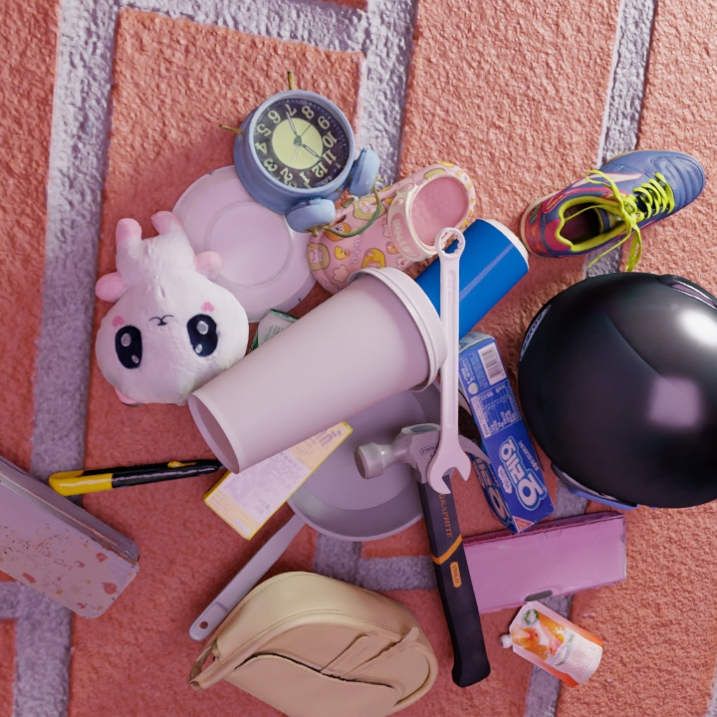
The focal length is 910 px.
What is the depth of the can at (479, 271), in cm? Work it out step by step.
Opposite edges: (436, 311), (514, 234)
True size parallel to the image plane ~ 11.5 cm
Apparent size = sqrt((514 - 436)**2 + (311 - 234)**2) = 110 px
Distance from the camera = focal length * true size / apparent size = 910 * 11.5 / 110 = 95.1 cm
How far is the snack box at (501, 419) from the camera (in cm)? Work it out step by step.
Opposite edges: (461, 339), (530, 527)
True size parallel to the image plane ~ 22.3 cm
Apparent size = sqrt((530 - 461)**2 + (527 - 339)**2) = 200 px
Distance from the camera = focal length * true size / apparent size = 910 * 22.3 / 200 = 101.5 cm
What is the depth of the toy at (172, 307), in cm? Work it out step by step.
Opposite edges: (168, 211), (168, 404)
True size parallel to the image plane ~ 18.0 cm
Apparent size = 404 - 211 = 193 px
Distance from the camera = focal length * true size / apparent size = 910 * 18.0 / 193 = 84.9 cm
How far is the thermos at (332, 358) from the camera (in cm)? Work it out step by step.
Opposite edges: (216, 457), (431, 302)
True size parallel to the image plane ~ 24.5 cm
Apparent size = sqrt((431 - 216)**2 + (457 - 302)**2) = 265 px
Distance from the camera = focal length * true size / apparent size = 910 * 24.5 / 265 = 84.1 cm
